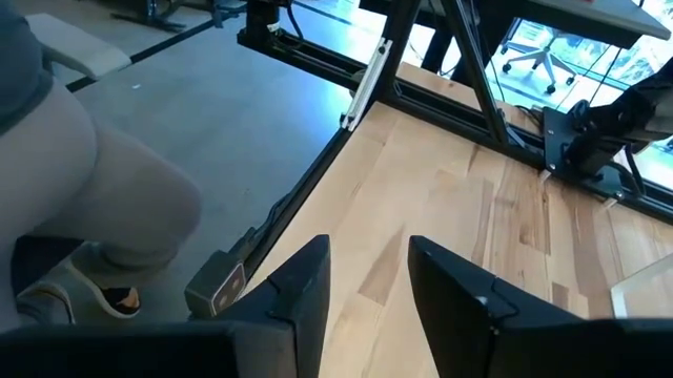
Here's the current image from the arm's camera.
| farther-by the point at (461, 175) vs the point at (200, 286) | 246 mm |
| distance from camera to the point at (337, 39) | 2400 mm |
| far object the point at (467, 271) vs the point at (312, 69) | the point at (312, 69) |
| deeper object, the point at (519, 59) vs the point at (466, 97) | the point at (519, 59) |
